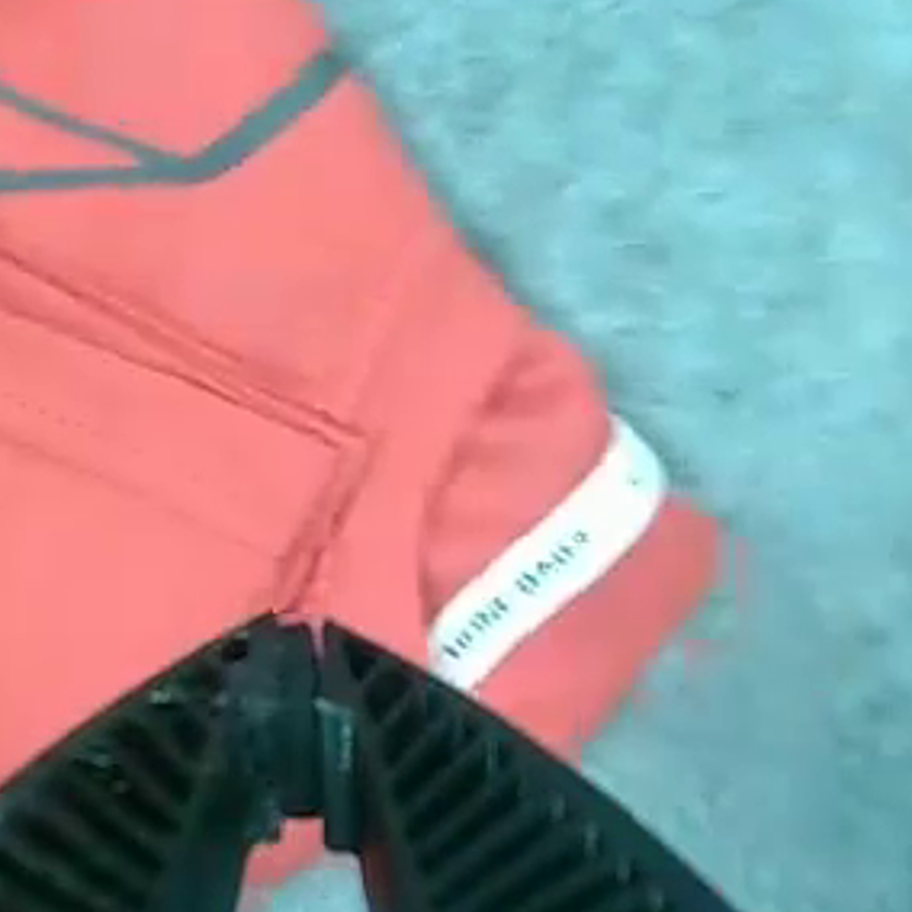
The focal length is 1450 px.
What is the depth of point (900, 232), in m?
0.225
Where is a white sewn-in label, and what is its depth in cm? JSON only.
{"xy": [541, 563], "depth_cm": 20.9}
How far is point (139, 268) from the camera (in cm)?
20.0
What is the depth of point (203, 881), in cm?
10.5
